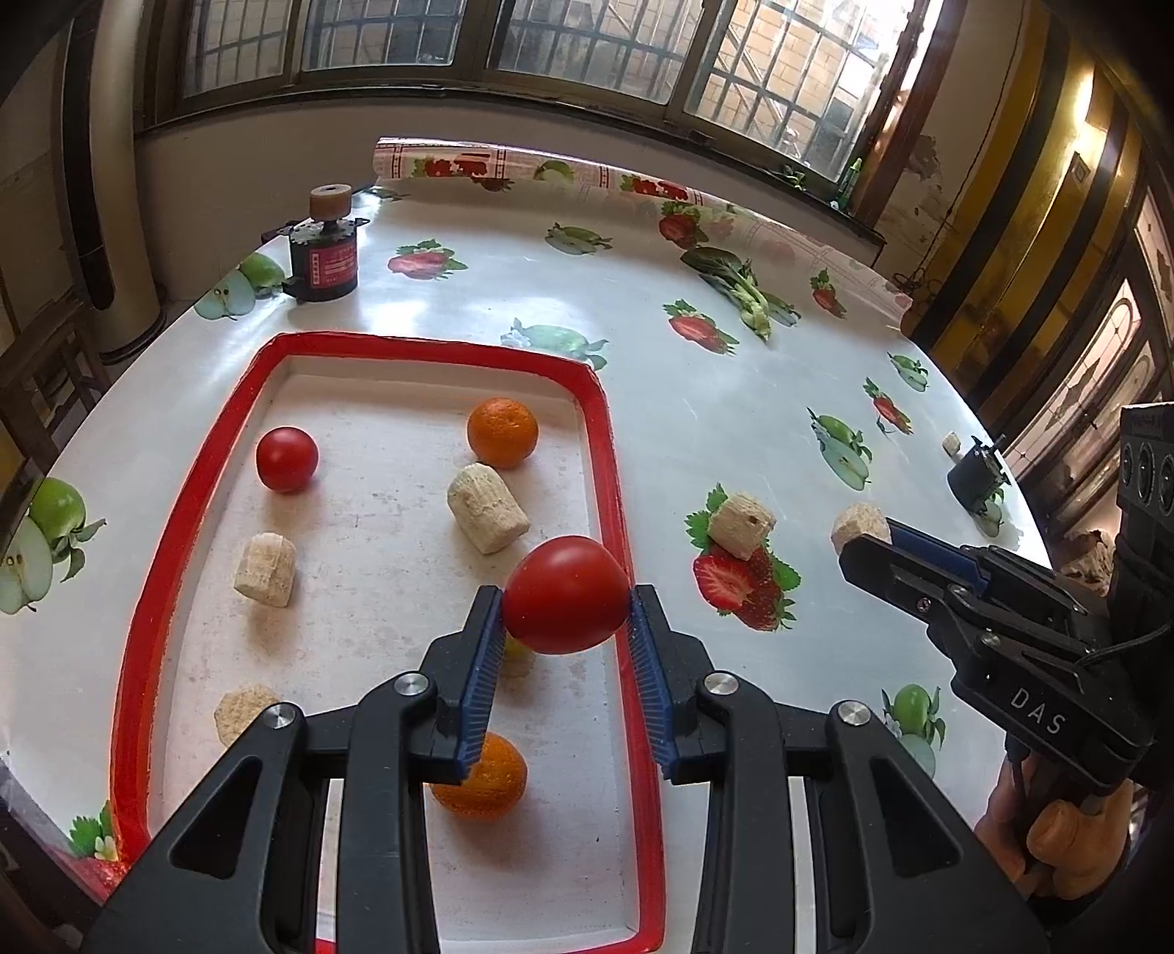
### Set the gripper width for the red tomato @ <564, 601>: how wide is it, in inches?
The red tomato @ <564, 601>: about 1.3 in.

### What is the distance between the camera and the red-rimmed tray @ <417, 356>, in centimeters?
25.7 cm.

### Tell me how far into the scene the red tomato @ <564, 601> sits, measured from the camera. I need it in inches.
Somewhere near 4.3 in.

